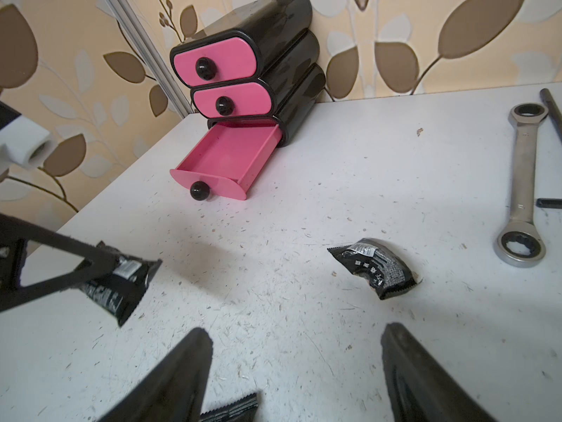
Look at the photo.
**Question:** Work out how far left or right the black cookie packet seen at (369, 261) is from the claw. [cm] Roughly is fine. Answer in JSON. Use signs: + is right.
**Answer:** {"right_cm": 7}

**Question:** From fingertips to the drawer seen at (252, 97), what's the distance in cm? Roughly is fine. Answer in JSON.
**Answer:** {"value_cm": 37}

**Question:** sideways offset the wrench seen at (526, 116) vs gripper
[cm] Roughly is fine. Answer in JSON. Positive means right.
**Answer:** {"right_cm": 30}

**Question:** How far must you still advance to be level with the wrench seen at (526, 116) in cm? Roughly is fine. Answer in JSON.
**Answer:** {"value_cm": 26}

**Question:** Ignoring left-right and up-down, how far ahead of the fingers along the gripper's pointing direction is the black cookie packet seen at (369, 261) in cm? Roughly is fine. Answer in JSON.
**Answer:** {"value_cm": 12}

